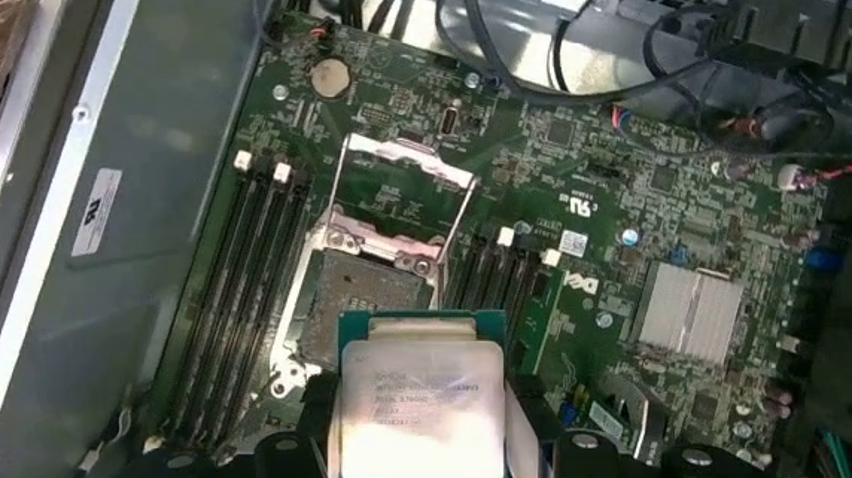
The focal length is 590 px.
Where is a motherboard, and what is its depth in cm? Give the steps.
Location: (641, 270)
Edges: (207, 217), (787, 393)
Apparent size = sqrt((787 - 207)^2 + (393 - 217)^2) = 606 px
Actual size ≈ 30.8 cm
Depth = focal length * actual size / apparent size = 590 * 30.8 / 606 = 30.0 cm
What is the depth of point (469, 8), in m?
0.25
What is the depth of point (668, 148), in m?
0.31
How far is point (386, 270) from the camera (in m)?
0.30
